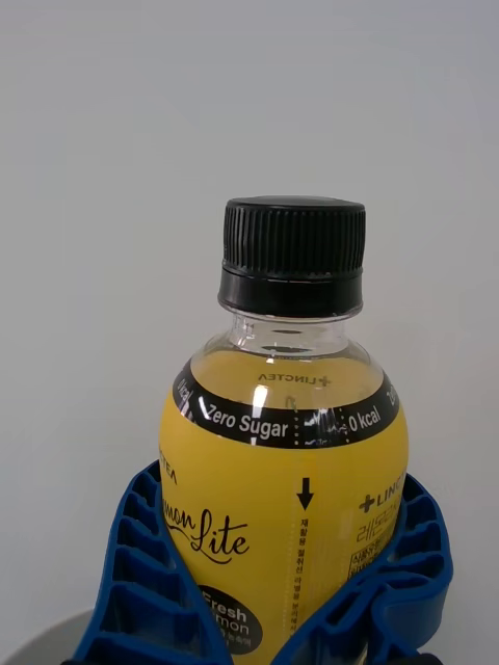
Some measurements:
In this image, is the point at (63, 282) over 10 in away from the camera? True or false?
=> True
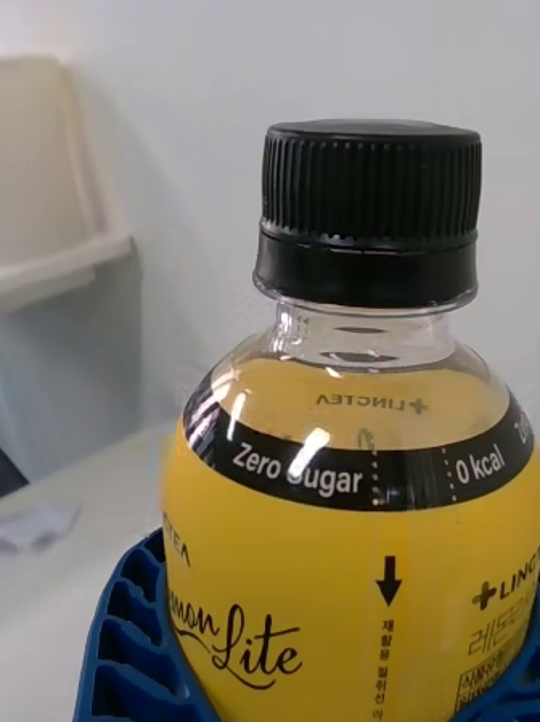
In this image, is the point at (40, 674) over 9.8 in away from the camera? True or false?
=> True
